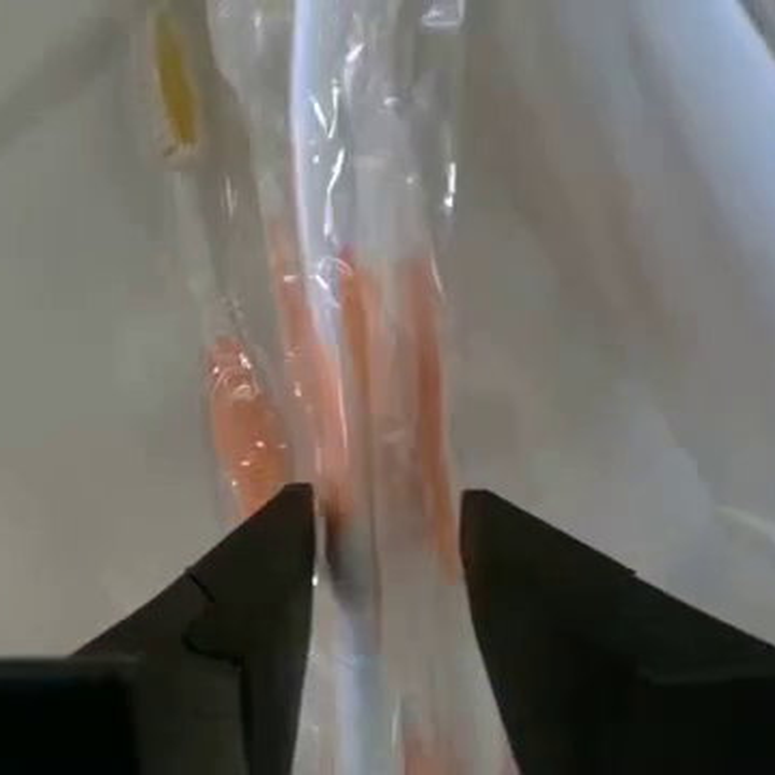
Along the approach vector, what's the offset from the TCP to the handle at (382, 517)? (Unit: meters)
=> Around 0.009 meters forward.
